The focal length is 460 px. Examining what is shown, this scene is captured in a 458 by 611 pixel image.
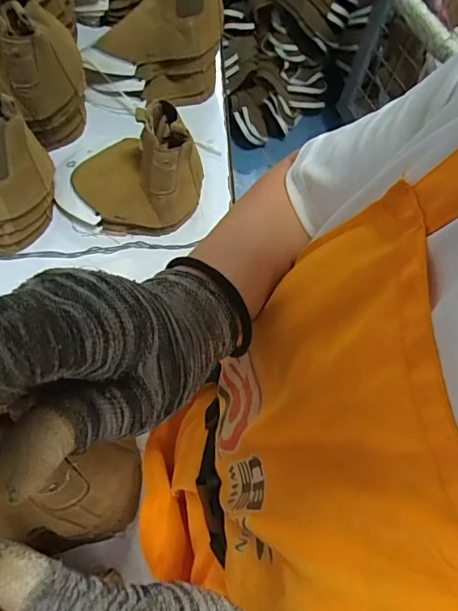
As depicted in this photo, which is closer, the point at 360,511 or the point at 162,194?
the point at 360,511

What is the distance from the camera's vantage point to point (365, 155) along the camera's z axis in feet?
0.923

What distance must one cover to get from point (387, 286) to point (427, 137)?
0.077 m

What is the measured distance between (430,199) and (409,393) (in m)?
0.091

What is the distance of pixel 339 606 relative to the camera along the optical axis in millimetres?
205

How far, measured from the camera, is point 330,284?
10.00 inches

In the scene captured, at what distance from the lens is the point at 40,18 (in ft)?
2.077

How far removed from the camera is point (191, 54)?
0.816 meters

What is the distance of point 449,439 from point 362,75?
70.55 inches

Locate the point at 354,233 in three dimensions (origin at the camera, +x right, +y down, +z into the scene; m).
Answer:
(0.070, -0.040, 0.258)

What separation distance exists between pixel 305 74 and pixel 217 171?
1374mm

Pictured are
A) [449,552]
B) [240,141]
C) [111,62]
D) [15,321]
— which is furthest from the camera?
[240,141]

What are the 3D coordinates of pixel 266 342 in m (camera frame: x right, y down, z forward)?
(0.023, 0.023, 0.283)

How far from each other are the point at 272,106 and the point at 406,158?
187.0 centimetres

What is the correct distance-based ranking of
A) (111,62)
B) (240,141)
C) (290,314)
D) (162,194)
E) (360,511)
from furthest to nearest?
(240,141) → (111,62) → (162,194) → (290,314) → (360,511)

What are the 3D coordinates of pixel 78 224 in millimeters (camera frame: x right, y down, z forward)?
(-243, -131, 748)

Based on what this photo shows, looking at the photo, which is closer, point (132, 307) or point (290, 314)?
point (132, 307)

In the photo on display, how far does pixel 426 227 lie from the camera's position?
21.4cm

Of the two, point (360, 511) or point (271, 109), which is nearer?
point (360, 511)

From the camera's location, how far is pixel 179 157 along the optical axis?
25.51 inches

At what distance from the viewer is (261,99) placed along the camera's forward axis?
1.917m

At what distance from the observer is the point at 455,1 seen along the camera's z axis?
135.4cm

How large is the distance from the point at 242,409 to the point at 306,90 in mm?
1935
